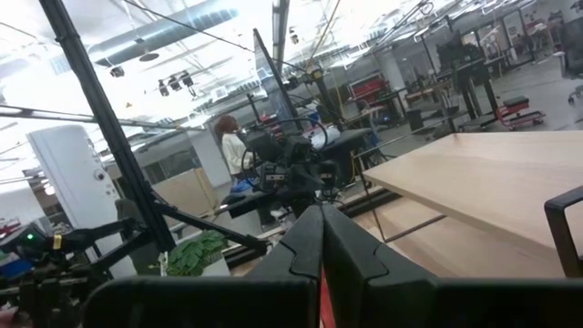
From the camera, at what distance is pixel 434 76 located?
4.31 meters

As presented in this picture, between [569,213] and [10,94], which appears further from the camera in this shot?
[10,94]

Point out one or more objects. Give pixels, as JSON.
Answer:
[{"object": "person", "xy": [233, 146]}]

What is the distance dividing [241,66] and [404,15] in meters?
2.52

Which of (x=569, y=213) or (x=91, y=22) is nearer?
(x=569, y=213)

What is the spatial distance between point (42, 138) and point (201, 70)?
2.16 m

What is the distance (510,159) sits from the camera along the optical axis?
1.082 feet

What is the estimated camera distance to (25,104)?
335.2 cm

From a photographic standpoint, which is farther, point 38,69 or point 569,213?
point 38,69

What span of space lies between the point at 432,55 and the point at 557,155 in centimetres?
463.6

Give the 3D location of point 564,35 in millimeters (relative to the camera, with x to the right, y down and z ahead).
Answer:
(3205, -1528, 3467)

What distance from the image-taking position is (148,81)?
4305 millimetres

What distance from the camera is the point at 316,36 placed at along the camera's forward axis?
4479 millimetres

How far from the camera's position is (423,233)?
1.784 ft

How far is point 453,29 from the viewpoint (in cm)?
410.3

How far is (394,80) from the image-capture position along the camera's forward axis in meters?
4.47

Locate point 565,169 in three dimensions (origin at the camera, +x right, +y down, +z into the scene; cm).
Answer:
(24.4, 0.3, 26.2)

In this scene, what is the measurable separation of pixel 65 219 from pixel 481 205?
437.3 centimetres
